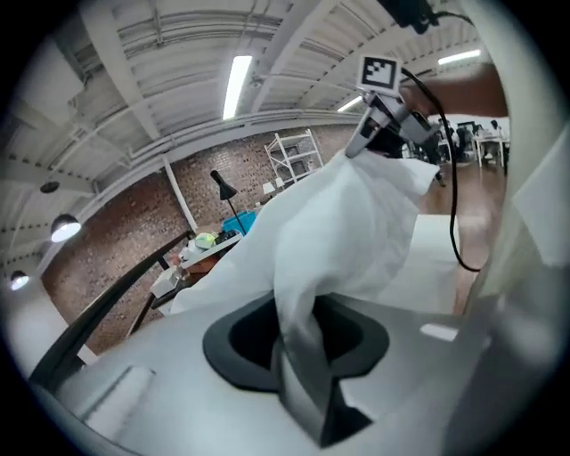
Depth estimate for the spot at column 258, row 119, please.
251.4cm
